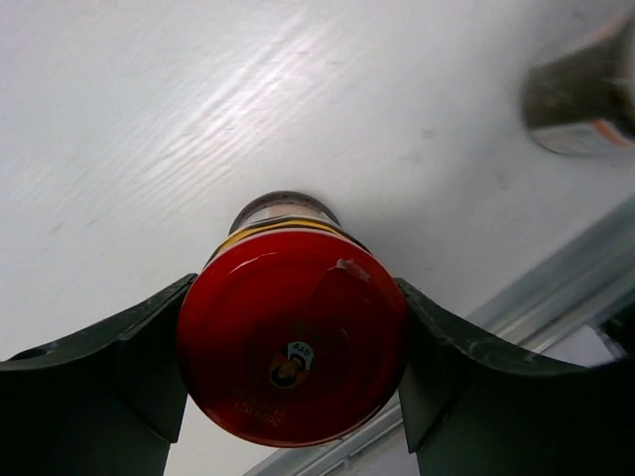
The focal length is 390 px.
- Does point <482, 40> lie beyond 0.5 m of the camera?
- no
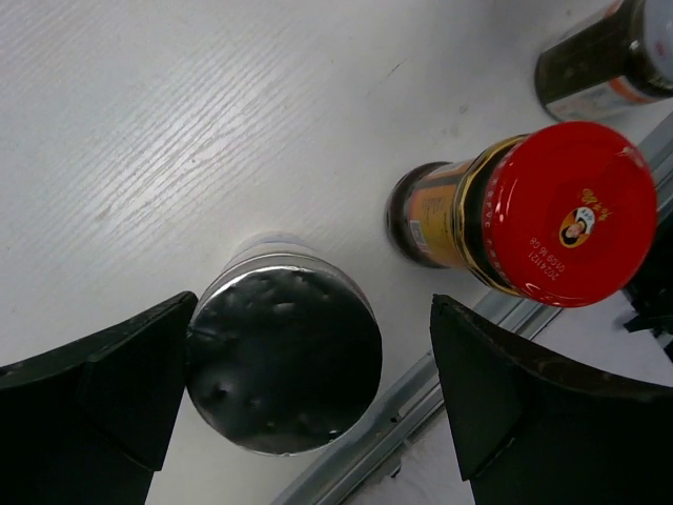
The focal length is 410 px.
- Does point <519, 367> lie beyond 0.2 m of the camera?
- no
